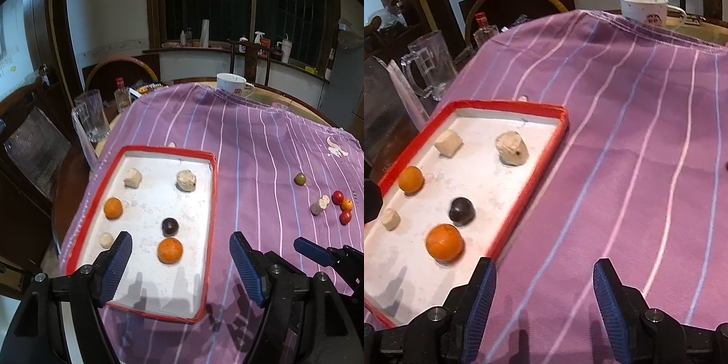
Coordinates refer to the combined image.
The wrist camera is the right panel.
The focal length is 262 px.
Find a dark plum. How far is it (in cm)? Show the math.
Location: (462, 210)
Edges: (453, 199), (469, 223)
Apparent size = √((469 − 453)² + (223 − 199)²) = 29 px
True size ≈ 2.9 cm
Distance from the camera = focal length × true size / apparent size = 262 × 2.9 / 29 = 26.2 cm
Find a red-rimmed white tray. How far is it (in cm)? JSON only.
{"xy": [534, 175], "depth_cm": 25.2}
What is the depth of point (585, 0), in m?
1.241
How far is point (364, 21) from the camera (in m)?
0.952
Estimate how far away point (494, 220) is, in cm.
25.9
